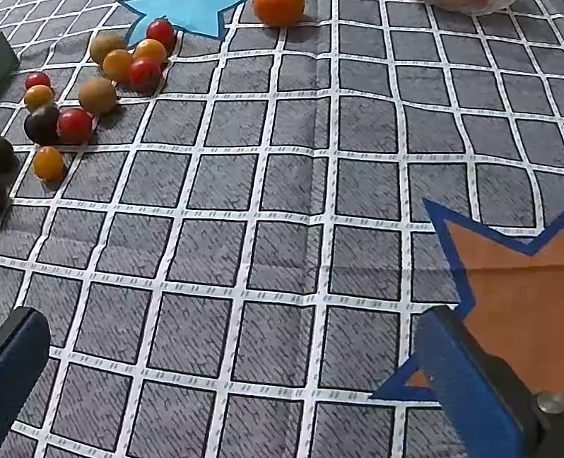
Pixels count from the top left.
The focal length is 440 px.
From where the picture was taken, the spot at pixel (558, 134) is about 0.237 metres away.
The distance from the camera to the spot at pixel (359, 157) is 0.236 metres.
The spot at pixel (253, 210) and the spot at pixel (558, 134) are 0.202 metres apart.
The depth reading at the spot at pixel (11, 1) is 0.379 metres.
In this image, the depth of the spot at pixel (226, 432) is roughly 0.168 metres.
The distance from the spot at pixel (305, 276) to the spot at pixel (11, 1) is 0.460 metres.
